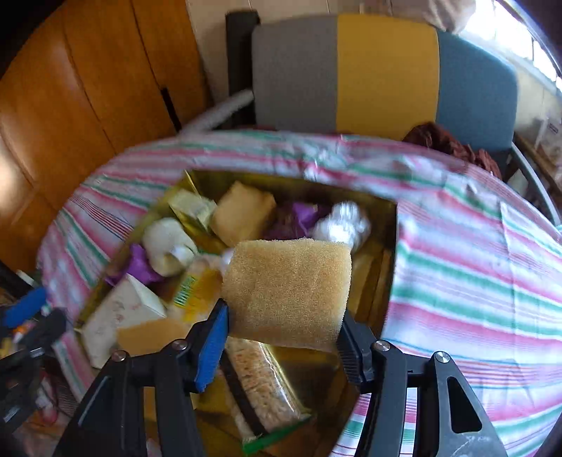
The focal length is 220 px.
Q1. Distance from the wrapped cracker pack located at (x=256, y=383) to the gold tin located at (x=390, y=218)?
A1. Approx. 18.7 cm.

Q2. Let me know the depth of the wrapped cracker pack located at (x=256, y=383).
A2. Approx. 13.2 cm.

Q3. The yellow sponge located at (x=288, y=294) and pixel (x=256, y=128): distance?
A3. Approx. 79.9 cm.

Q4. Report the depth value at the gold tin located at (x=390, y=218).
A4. Approx. 19.2 cm.

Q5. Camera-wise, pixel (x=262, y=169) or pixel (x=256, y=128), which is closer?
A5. Pixel (x=262, y=169).

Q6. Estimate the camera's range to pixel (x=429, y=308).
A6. Approx. 17.2 cm.

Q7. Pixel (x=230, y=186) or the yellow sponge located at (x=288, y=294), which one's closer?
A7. The yellow sponge located at (x=288, y=294).

